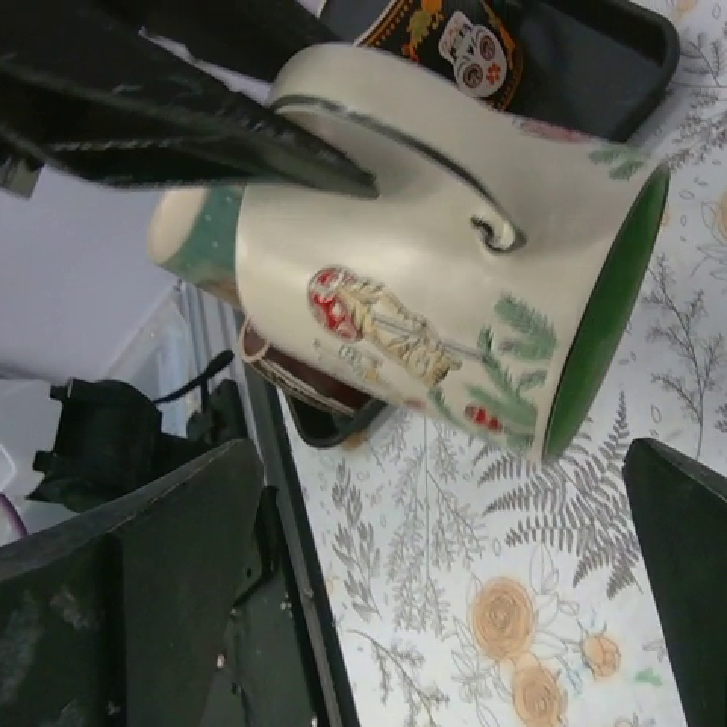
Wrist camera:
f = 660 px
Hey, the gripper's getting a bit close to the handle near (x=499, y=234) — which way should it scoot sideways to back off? Left.
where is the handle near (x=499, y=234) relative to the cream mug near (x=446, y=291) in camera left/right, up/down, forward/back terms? Right 13 mm, then up 13 mm, then back 10 mm.
